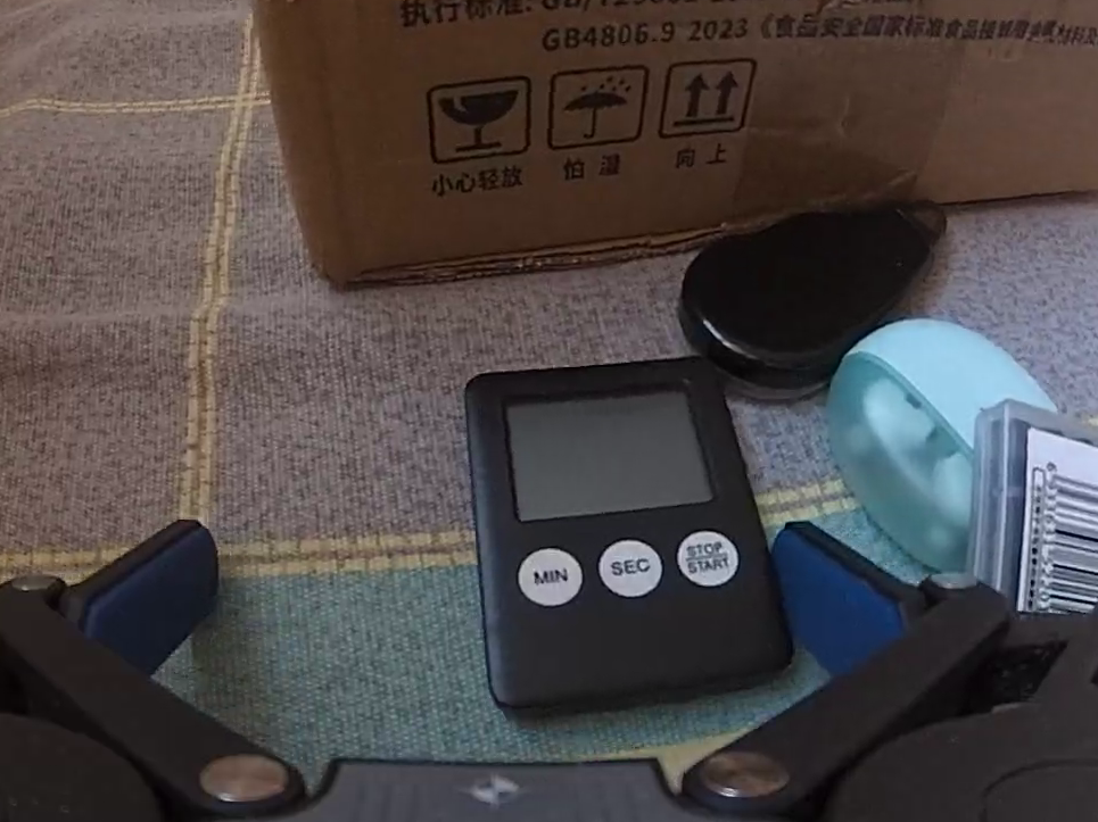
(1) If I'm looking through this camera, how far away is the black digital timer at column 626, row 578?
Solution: Around 5.5 inches.
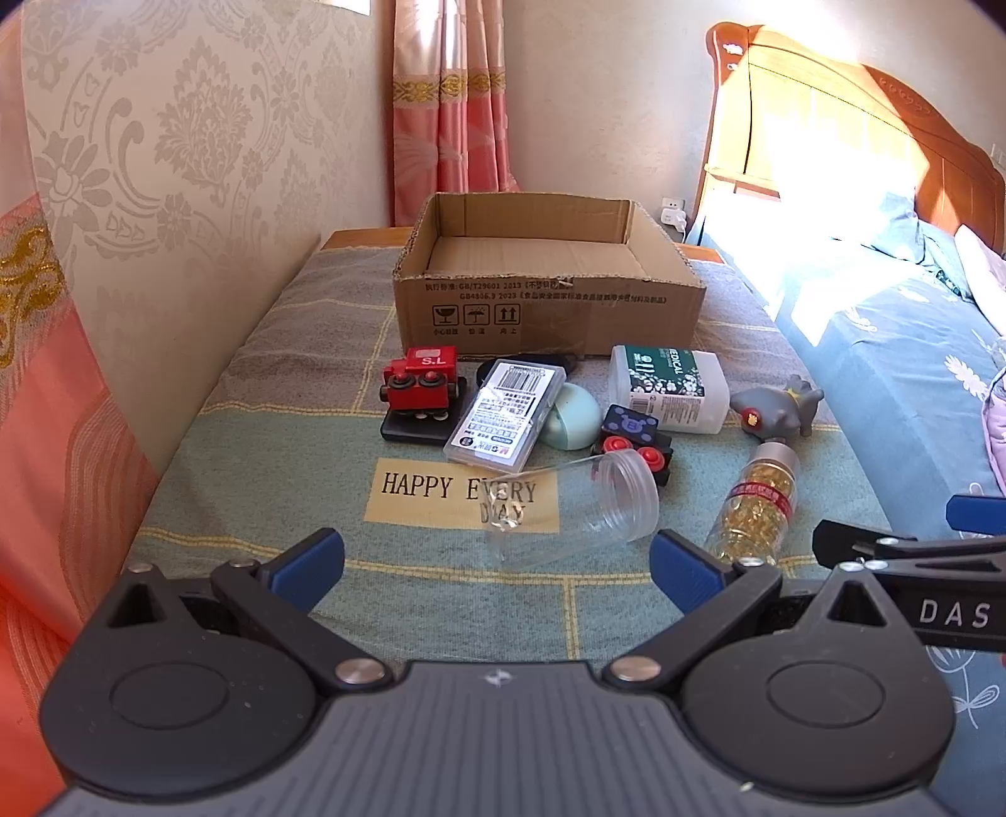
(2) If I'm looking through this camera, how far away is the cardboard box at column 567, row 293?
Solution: Around 13.7 inches.
